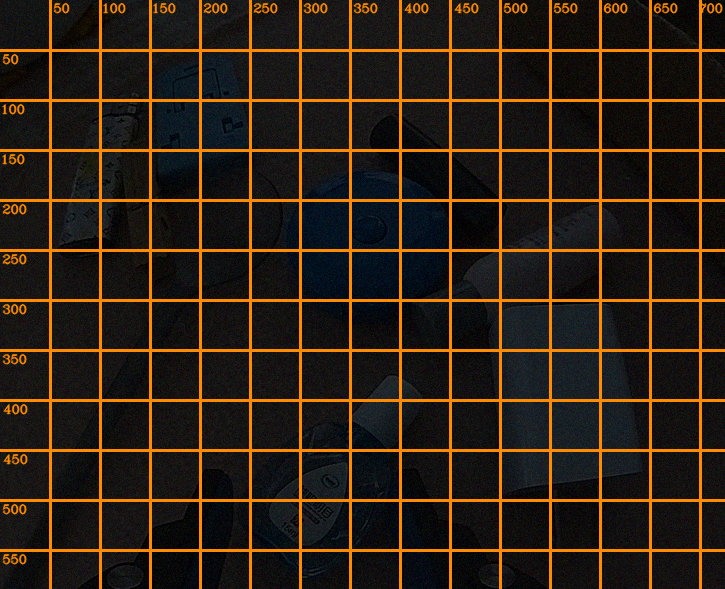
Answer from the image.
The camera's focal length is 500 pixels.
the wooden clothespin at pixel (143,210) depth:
15.6 centimeters.
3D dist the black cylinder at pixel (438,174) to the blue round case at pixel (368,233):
3.3 centimeters.
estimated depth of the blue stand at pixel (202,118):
18.2 centimeters.
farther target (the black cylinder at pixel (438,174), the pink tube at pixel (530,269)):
The black cylinder.
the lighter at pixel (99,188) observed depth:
16.4 centimeters.
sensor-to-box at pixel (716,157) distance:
12.6 centimeters.
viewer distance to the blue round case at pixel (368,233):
14.5 centimeters.
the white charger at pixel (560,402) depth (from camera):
11.2 centimeters.
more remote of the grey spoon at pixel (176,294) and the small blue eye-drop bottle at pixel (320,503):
The grey spoon.
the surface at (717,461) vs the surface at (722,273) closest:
The surface at (717,461).
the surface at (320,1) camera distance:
23.3 centimeters.
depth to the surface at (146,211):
15.5 centimeters.
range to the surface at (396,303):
13.8 centimeters.
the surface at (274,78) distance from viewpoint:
20.2 centimeters.
